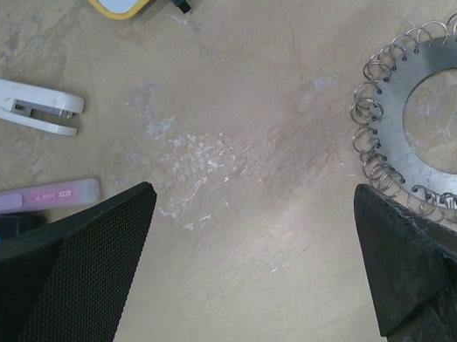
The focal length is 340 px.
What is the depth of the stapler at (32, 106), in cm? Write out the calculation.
Actual size: about 3.8 cm
Edge pixels: (29, 125), (37, 86)
Apparent size = sqrt((37 - 29)^2 + (125 - 86)^2) = 40 px
Distance = focal length * actual size / apparent size = 340 * 3.8 / 40 = 32.3 cm
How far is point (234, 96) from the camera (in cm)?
31.0
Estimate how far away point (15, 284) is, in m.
0.067
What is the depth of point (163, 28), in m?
0.331
